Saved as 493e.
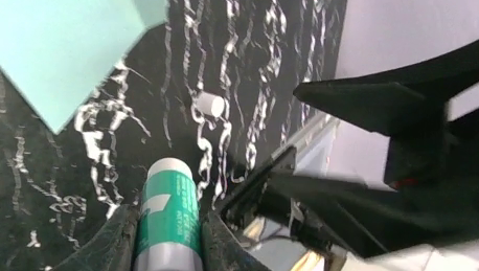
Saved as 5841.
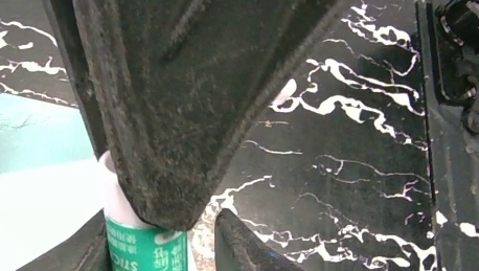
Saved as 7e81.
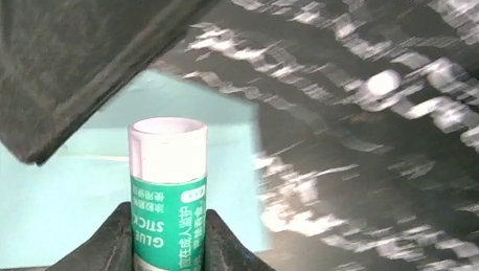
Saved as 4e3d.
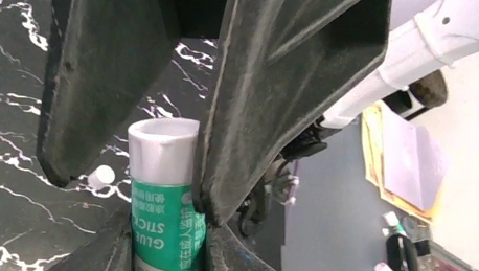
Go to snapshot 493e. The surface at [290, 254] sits 36 inches from the camera.
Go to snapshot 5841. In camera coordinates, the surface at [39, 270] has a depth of 3 inches.
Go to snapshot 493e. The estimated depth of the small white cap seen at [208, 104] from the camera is 18 inches.
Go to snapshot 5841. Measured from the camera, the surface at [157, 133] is 3 inches away.
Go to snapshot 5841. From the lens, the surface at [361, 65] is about 19 inches away.
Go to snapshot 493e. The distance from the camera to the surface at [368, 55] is 31 inches.
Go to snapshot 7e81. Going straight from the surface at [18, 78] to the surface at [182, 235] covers 2 inches.
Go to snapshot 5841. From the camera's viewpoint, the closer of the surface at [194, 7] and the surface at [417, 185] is the surface at [194, 7].
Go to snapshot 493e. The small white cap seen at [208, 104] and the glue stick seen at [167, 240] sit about 13 inches from each other.
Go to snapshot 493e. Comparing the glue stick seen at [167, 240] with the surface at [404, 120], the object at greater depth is the surface at [404, 120].
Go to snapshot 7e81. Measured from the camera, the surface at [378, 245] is 16 inches away.
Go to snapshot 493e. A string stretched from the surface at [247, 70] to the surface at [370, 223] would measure 11 inches.
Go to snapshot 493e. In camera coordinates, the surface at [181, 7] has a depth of 15 inches.
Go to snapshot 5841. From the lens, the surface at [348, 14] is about 20 inches away.
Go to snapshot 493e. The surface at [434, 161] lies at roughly 11 inches from the camera.
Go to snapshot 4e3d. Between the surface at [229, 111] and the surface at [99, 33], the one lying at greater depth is the surface at [99, 33].
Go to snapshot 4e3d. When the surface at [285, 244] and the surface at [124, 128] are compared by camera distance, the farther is the surface at [285, 244].
